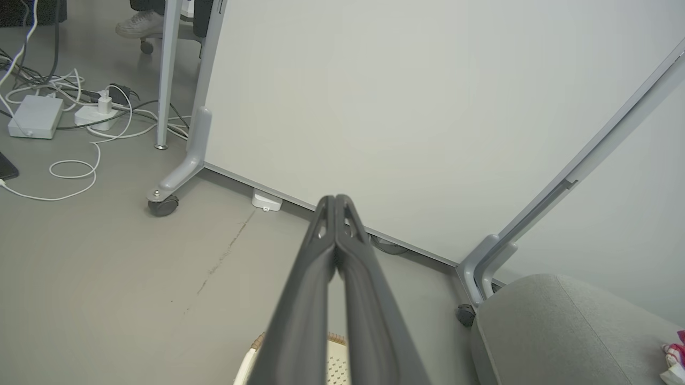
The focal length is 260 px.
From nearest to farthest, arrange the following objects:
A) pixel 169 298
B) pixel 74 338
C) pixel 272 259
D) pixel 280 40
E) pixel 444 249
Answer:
1. pixel 74 338
2. pixel 169 298
3. pixel 280 40
4. pixel 272 259
5. pixel 444 249

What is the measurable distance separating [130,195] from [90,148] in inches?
9.35

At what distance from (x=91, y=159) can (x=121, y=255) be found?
367 mm

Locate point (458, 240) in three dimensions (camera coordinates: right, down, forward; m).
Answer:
(0.392, 0.190, 0.879)

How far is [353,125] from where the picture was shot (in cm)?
70.6

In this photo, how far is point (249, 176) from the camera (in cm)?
81.0

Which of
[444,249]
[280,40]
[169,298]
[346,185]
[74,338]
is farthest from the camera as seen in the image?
[444,249]

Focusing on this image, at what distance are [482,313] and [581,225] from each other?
472 millimetres

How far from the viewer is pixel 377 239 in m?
0.926

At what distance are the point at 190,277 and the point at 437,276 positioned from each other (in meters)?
0.794

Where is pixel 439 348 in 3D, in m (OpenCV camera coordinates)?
(0.265, 0.451, 0.706)

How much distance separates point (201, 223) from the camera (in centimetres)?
70.8

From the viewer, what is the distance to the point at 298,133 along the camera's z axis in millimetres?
729

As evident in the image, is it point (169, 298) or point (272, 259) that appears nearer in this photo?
point (169, 298)

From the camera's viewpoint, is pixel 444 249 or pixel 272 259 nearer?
pixel 272 259

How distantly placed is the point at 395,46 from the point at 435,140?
0.866 feet

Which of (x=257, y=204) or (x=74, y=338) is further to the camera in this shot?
(x=257, y=204)

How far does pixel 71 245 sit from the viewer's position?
0.522m

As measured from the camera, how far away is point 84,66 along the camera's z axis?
1148 mm

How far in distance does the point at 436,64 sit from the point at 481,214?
48.3 centimetres

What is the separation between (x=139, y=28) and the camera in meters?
1.430

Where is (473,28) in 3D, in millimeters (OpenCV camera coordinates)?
(292, -348, 574)

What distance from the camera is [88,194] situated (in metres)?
0.629
